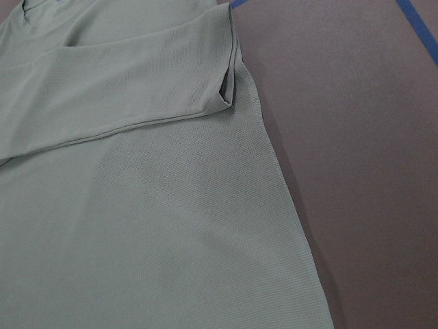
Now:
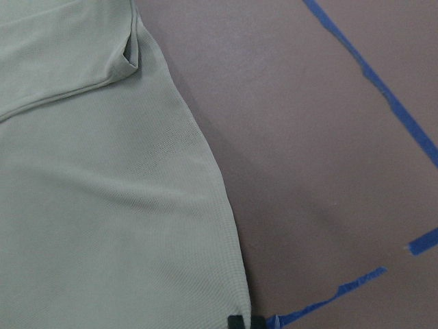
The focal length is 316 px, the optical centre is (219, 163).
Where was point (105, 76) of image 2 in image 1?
[200, 109]
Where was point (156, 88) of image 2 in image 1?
[246, 126]
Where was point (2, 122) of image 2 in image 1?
[109, 137]
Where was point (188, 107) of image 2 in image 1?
[276, 152]
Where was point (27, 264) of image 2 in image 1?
[118, 272]
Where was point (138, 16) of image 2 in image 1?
[238, 48]
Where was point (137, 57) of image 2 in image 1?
[232, 94]
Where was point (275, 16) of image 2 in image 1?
[386, 61]
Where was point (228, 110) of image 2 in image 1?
[317, 163]
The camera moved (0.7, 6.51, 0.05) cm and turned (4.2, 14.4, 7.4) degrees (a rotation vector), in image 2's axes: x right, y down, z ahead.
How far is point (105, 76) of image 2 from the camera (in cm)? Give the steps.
In image 1: (200, 109)
Lens distortion: small
With the camera's turn undone = (200, 109) rotated by (-4.2, -14.4, -7.4) degrees = (112, 139)
Shift in y = 139 - 76 = 63 px
Pixels from centre = 139 - 163 = -24 px
Depth = (focal length * move down - pixels from centre * move ahead) / shift = (316 * 6.51 - (-24) * 0.05) / 63 = (2057.16 - (-1.2)) / 63 = 2058.36 / 63 = 32.7 cm
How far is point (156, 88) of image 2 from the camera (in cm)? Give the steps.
In image 1: (246, 126)
Lens distortion: small
With the camera's turn undone = (246, 126) rotated by (-4.2, -14.4, -7.4) degrees = (163, 151)
Shift in y = 151 - 88 = 63 px
Pixels from centre = 151 - 163 = -12 px
Depth = (focal length * move down - pixels from centre * move ahead) / shift = (316 * 6.51 - (-12) * 0.05) / 63 = (2057.16 - (-0.6)) / 63 = 2057.76 / 63 = 32.7 cm
